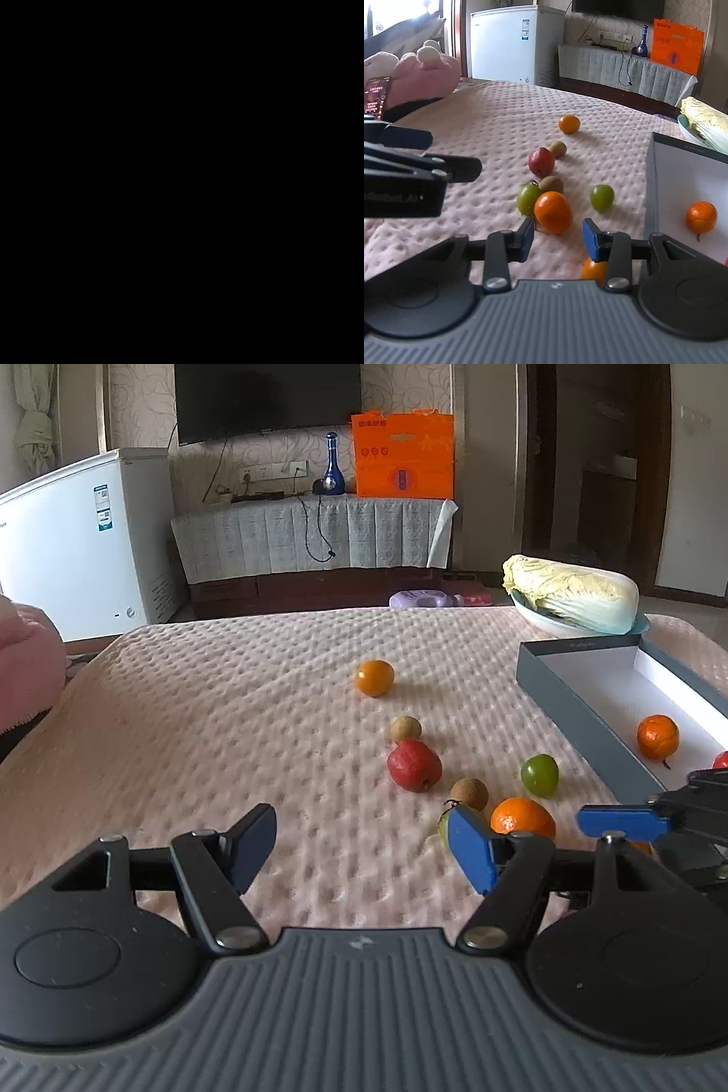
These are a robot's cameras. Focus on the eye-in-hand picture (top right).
1. Depth estimate for the small orange @ <592, 270>, please. Report lengths in millimeters. Leave out the unit.
147
2. From this vantage point, how far off is the spot at <566, 195> (millimeters)? Leave out the unit.
241
3. how about the spot at <585, 256>, is it farther than 380mm from the camera
no
4. I need to know if the spot at <622, 62> is closer than 2000mm to the camera.
yes
5. the depth at the spot at <442, 64> (millimeters)? Leave out the unit.
415
6. The spot at <577, 51> vs the spot at <540, 240>: is the first one farther from the camera?
yes
7. What's the camera depth reading for the spot at <489, 76> (millimeters)? Leave out the unit.
1877
